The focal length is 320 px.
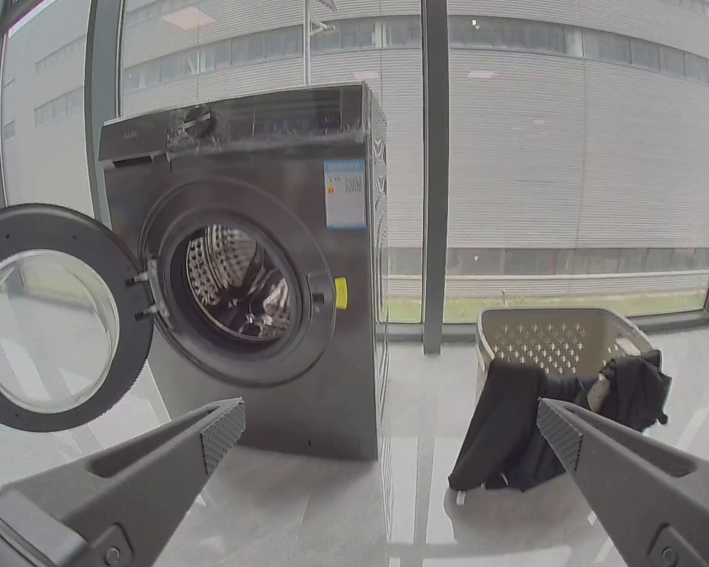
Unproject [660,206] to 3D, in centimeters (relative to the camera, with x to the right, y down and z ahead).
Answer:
(129.6, -28.9, 95.4)

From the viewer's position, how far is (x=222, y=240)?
75.3 centimetres

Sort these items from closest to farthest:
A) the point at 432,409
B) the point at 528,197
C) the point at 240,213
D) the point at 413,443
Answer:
the point at 240,213, the point at 413,443, the point at 432,409, the point at 528,197

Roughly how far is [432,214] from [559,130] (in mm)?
601

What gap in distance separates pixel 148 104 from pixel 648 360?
1.921 m

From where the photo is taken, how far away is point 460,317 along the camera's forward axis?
4.210 ft

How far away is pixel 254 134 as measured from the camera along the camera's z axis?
1.570ft

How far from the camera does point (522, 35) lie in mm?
822

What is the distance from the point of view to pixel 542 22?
0.783 metres

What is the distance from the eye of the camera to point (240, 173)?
0.516 m

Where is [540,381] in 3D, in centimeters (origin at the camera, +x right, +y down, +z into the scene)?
(33.2, 18.7, 50.8)

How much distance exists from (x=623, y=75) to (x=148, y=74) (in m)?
2.022

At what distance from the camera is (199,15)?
972 millimetres

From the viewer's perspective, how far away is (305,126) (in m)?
0.461

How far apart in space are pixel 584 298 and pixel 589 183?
1.641ft

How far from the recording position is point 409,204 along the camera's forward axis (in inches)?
44.04

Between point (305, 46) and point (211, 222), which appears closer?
point (211, 222)

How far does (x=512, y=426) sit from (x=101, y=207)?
175.6 centimetres

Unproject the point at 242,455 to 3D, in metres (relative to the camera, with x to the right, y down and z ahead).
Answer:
(-0.306, 0.467, 0.791)

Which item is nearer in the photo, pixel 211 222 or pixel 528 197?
pixel 211 222

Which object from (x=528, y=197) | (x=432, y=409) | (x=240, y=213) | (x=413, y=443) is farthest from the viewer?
(x=528, y=197)

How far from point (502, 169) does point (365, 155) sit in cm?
79.7

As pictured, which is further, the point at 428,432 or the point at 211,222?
the point at 428,432
